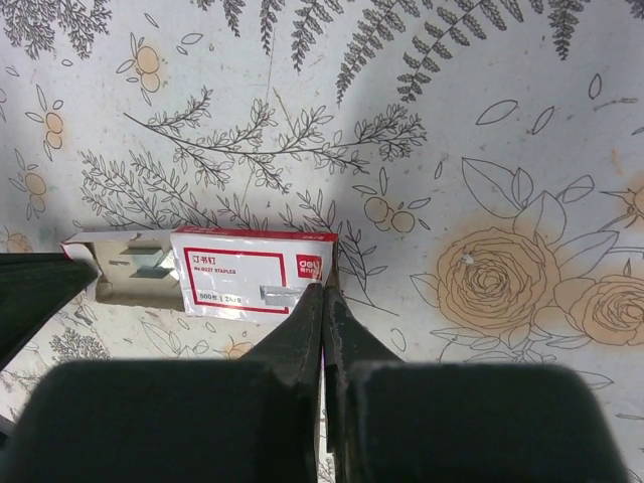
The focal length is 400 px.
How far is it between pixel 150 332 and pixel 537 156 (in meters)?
0.191

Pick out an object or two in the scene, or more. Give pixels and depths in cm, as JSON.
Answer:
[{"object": "red box", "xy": [253, 275], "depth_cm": 15.4}]

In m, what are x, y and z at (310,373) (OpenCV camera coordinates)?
(-0.003, 0.023, 0.070)

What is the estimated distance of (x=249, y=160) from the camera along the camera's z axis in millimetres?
152

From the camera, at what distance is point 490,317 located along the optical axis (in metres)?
0.143

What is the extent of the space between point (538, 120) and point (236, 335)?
14.9 centimetres

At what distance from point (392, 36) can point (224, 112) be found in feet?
0.216

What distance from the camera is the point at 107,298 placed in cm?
20.0

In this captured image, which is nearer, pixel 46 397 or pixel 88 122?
pixel 46 397

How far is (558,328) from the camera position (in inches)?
5.38

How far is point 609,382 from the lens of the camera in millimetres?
138

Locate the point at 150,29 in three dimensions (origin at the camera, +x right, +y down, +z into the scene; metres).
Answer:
(-0.065, -0.081, 0.145)

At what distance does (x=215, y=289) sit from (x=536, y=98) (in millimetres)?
132

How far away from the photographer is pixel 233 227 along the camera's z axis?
0.164m

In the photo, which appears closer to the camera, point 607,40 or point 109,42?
point 607,40

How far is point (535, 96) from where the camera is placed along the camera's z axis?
116 millimetres

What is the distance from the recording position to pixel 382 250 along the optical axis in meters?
0.147

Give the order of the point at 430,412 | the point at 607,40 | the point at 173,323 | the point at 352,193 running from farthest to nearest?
1. the point at 173,323
2. the point at 352,193
3. the point at 607,40
4. the point at 430,412
